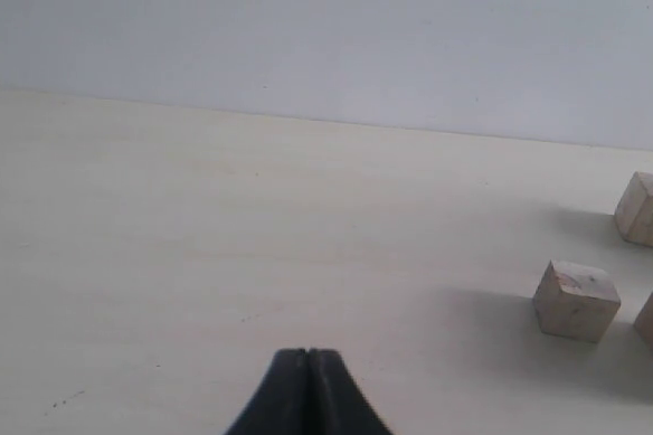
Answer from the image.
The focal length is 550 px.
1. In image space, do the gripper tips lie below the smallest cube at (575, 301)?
yes
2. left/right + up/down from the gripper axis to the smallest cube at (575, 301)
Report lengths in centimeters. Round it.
right by 18 centimeters; down by 10 centimeters
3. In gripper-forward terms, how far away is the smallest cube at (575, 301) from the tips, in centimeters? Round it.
24 centimeters
